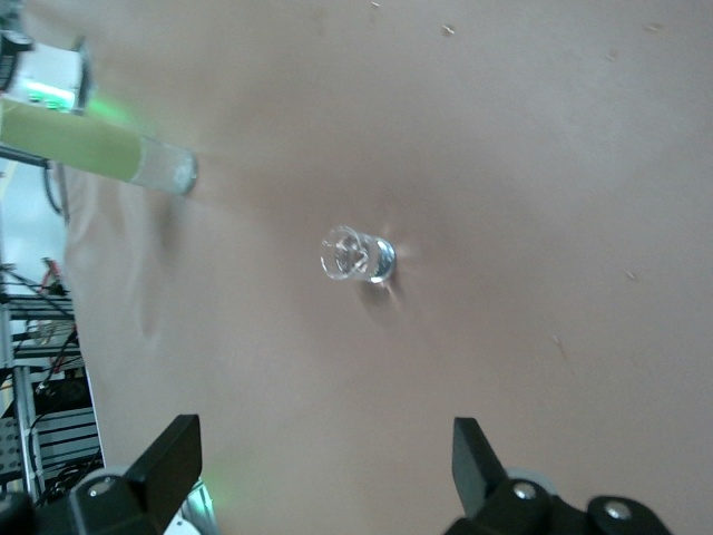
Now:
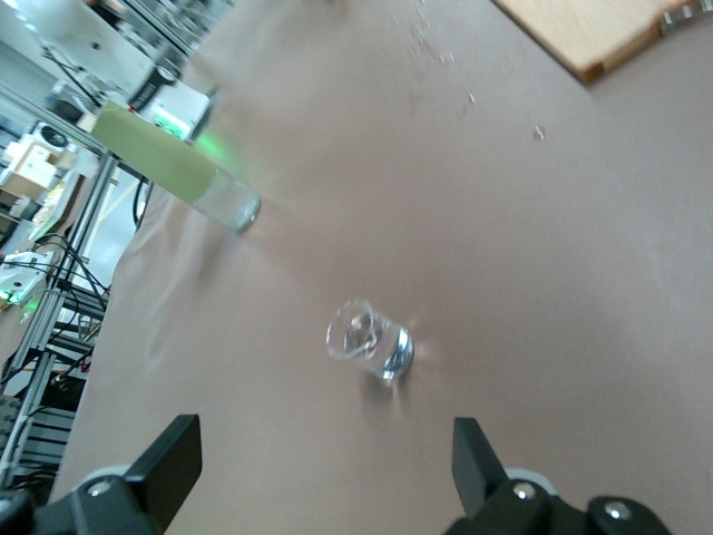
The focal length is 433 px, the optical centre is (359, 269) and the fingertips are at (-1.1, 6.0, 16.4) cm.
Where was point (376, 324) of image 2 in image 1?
[362, 242]
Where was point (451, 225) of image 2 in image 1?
[393, 136]
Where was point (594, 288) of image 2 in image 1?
[526, 162]
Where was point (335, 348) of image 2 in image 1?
[334, 273]
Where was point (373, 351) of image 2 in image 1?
[365, 265]
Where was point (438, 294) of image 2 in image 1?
[400, 201]
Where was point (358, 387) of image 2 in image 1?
[356, 296]
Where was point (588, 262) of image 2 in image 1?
[517, 142]
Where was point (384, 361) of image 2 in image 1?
[374, 269]
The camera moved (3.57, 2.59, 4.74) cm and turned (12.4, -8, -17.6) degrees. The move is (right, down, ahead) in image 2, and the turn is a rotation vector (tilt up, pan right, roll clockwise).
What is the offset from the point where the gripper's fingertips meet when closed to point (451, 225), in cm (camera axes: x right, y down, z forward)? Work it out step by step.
Same point in image 1: (393, 136)
Lens distortion: small
With the camera's turn undone = (393, 136) rotated by (-12.4, 8, 17.6) degrees = (476, 255)
Disparity in y = 255 - 225 = 30 px
Pixels from centre = 255 - 269 = -14 px
Depth = (focal length * move down - pixels from centre * move ahead) / disparity = (433 * 2.59 - (-14) * 4.74) / 30 = (1121.47 - (-66.36)) / 30 = 1187.83 / 30 = 39.6 cm
Right of the camera = (x - centre x) * depth / focal length = (451 - 359) * 39.6 / 433 = 8.4 cm
Down from the camera = (y - centre y) * depth / focal length = (225 - 269) * 39.6 / 433 = -4.0 cm
From the fingertips = (right, down, depth) - fingertips = (8.4, -4.0, 39.6) - (-1.1, 6.0, 16.4) = (9.5, -10.0, 23.2) cm
Between the fingers? no
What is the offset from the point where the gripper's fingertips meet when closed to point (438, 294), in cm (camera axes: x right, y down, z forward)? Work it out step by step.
Same point in image 1: (400, 201)
Lens distortion: small
With the camera's turn undone = (400, 201) rotated by (-12.4, 8, 17.6) degrees = (466, 319)
Disparity in x = 466 - 438 = 28 px
Pixels from centre = 466 - 359 = 107 px
Depth = (focal length * move right - pixels from centre * move ahead) / disparity = (433 * 3.57 - 107 * 4.74) / 28 = (1545.81 - 507.18) / 28 = 1038.63 / 28 = 37.1 cm
Right of the camera = (x - centre x) * depth / focal length = (438 - 359) * 37.1 / 433 = 6.8 cm
Down from the camera = (y - centre y) * depth / focal length = (294 - 269) * 37.1 / 433 = 2.1 cm
From the fingertips = (right, down, depth) - fingertips = (6.8, 2.1, 37.1) - (-1.1, 6.0, 16.4) = (7.9, -3.9, 20.7) cm
Between the fingers? no
